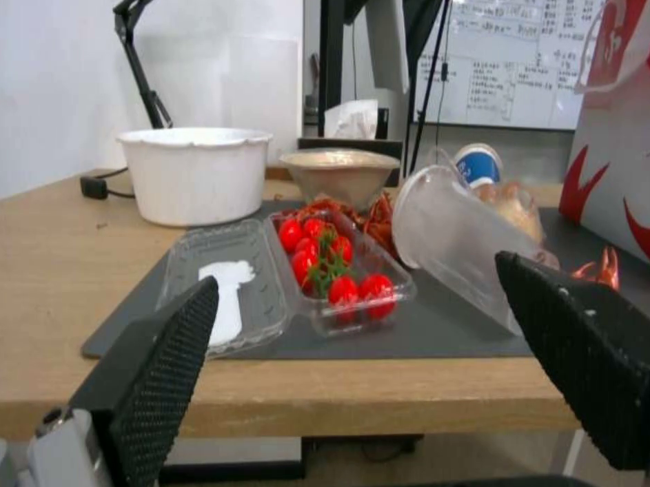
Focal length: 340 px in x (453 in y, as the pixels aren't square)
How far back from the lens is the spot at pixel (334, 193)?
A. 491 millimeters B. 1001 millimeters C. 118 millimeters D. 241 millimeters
A
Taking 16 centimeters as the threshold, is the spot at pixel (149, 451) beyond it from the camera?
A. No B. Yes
A
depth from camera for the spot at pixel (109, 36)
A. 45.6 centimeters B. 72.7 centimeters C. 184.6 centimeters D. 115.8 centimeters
B
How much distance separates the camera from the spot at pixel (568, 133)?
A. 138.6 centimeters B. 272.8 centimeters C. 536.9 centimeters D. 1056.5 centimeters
B
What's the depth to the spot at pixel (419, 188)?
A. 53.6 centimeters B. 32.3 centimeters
B
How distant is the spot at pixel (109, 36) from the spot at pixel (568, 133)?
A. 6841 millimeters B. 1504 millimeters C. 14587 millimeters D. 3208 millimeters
D
